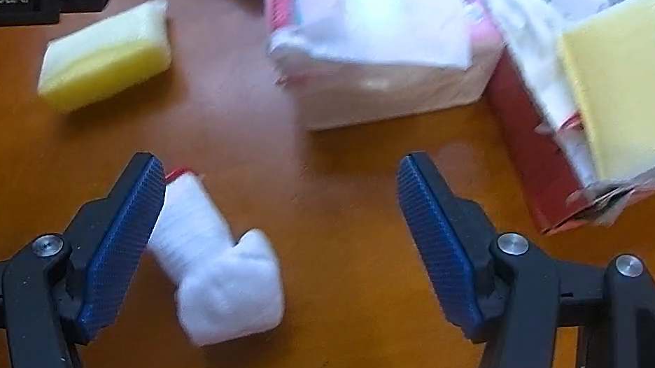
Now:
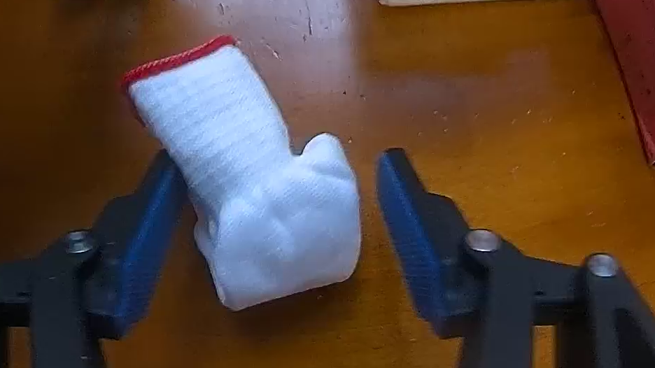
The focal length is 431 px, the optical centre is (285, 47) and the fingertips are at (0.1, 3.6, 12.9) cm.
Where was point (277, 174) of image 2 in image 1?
[215, 259]
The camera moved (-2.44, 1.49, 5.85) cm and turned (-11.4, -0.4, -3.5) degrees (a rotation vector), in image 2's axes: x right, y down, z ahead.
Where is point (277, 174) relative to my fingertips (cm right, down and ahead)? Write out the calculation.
Same point in image 1: (215, 259)
Lens distortion: too large to triangulate
Depth ≈ 10.0 cm
Right of the camera = (x - centre x) · depth / focal length = (277 - 285) · 10.0 / 431 = -0.2 cm
Down from the camera = (y - centre y) · depth / focal length = (174 - 47) · 10.0 / 431 = 2.9 cm
From the fingertips = (right, down, depth) - fingertips = (-0.2, 2.9, 10.0) - (0.1, 3.6, 12.9) = (-0.3, -0.7, -2.9) cm
Between the fingers? maybe
